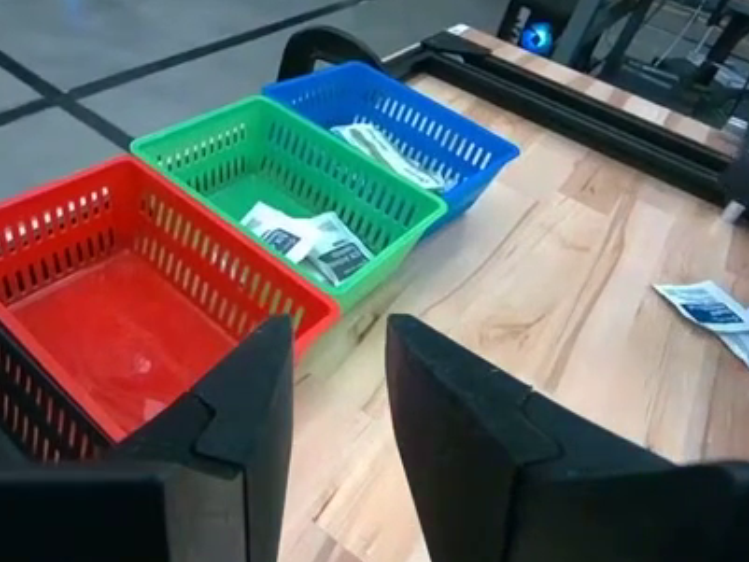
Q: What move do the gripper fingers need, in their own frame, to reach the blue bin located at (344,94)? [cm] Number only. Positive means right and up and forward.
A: (3.4, 0.1, 39.9)
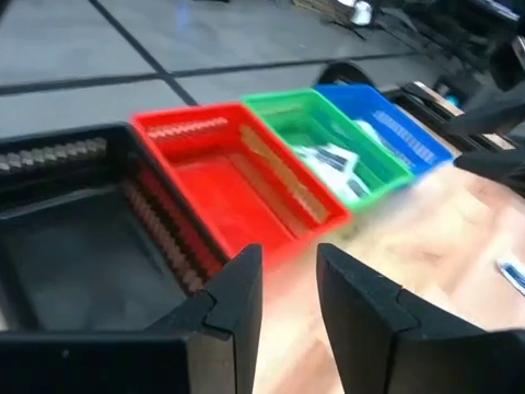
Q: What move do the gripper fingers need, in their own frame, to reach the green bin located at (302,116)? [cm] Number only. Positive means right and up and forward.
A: (3.9, 0.6, 32.4)
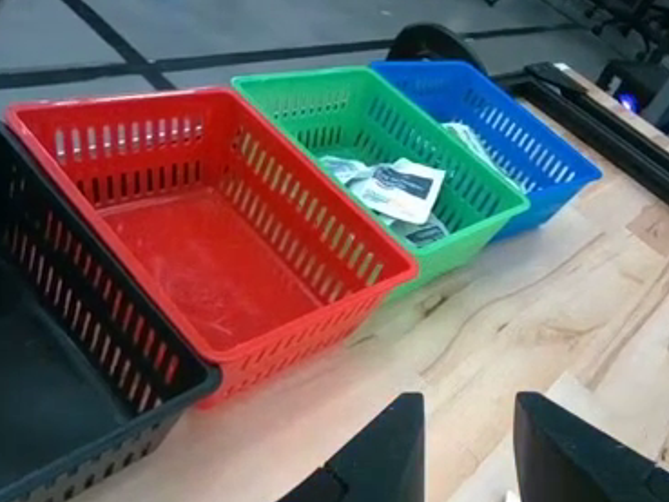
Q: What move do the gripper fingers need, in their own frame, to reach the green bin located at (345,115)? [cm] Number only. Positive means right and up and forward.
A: (-6.1, 5.1, 32.5)
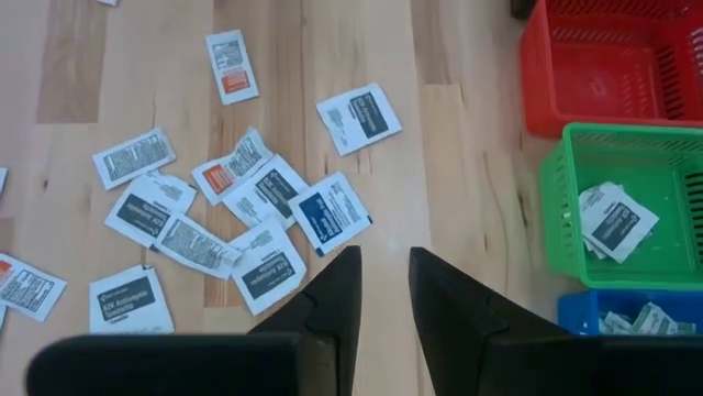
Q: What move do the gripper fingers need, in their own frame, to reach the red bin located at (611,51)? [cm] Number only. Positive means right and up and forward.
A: (22.7, 6.9, 25.7)
